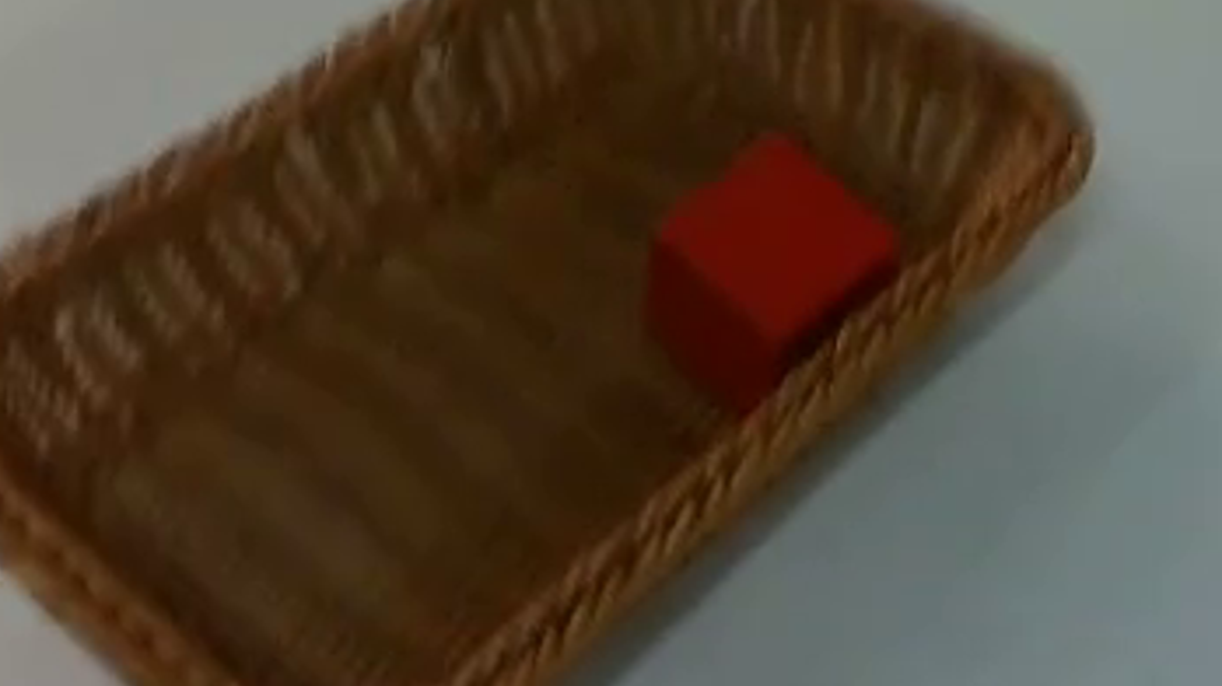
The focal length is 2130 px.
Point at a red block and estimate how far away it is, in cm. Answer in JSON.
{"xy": [768, 253], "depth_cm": 56.9}
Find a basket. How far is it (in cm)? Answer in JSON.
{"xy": [316, 418], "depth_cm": 59.8}
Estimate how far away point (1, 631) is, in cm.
56.4
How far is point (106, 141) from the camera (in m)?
0.677
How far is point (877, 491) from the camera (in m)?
0.601
